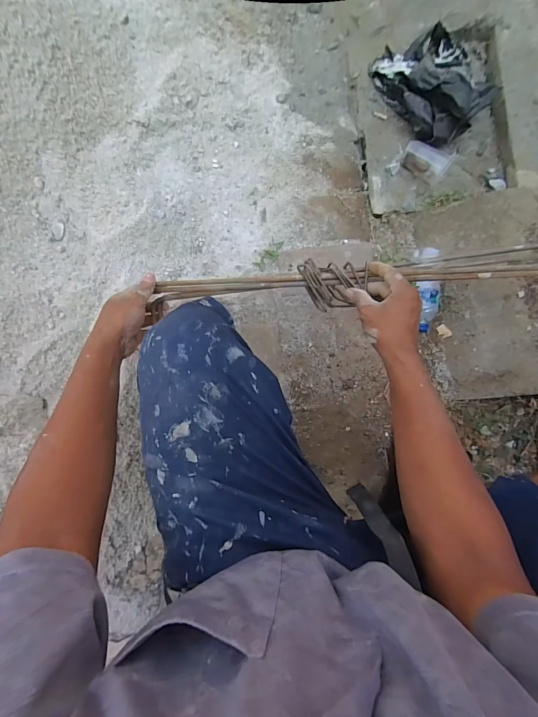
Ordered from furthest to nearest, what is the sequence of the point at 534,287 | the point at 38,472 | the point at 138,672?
the point at 534,287, the point at 38,472, the point at 138,672

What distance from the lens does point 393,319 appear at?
425 millimetres

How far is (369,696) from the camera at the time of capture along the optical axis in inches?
7.16

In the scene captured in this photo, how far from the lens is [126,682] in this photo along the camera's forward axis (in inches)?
8.31

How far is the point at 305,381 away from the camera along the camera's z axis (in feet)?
2.223

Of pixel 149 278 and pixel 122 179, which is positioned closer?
pixel 149 278

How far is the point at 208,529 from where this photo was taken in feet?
1.139

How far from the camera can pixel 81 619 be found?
24.2 cm

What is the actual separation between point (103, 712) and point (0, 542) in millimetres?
162

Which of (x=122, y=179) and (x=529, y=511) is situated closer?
(x=529, y=511)

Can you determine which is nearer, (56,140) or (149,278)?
(149,278)

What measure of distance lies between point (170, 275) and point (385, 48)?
0.657 meters

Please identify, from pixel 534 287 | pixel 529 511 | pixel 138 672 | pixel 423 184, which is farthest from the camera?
pixel 423 184

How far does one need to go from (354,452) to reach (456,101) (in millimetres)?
693

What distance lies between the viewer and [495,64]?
70.4 centimetres

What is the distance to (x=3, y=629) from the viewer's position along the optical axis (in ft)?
0.709

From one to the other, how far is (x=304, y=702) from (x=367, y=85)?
0.955 metres

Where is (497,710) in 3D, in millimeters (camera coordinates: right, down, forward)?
(127, 196, 191)

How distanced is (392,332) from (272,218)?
40.1 cm

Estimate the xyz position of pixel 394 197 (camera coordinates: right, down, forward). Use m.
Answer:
(0.268, -0.344, 0.729)

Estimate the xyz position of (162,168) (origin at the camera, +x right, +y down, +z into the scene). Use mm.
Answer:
(-210, -376, 676)

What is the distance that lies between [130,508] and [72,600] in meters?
0.361

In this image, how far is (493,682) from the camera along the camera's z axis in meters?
0.205
